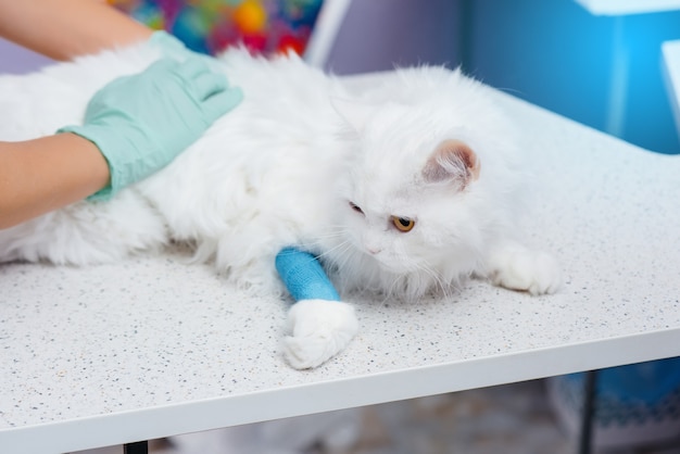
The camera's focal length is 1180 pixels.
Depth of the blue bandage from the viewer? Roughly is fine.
approx. 99 centimetres
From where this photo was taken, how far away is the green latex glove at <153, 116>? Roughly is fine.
approx. 106 centimetres
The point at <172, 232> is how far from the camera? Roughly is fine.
approx. 110 centimetres
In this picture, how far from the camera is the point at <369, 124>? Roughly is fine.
approx. 97 centimetres
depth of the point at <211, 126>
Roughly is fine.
approx. 109 centimetres
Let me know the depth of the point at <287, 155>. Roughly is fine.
approx. 106 centimetres
